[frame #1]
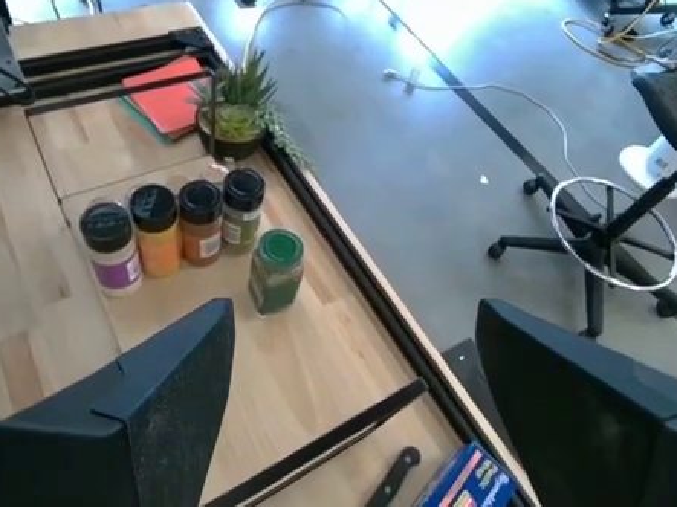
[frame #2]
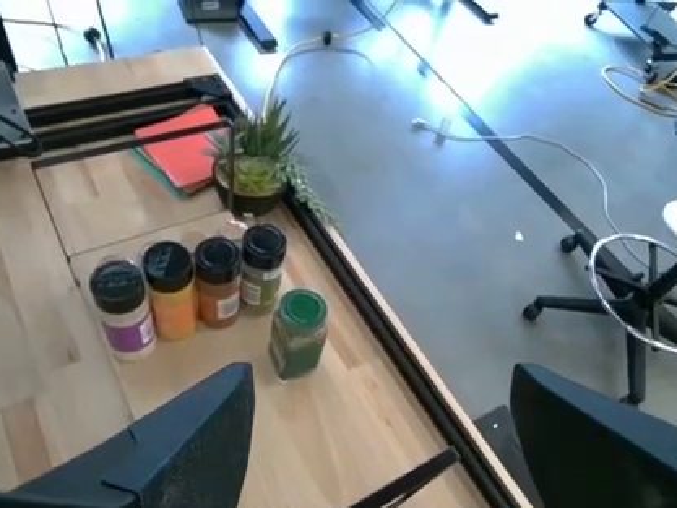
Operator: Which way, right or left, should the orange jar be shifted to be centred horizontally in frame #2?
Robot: right
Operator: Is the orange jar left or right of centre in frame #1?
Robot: left
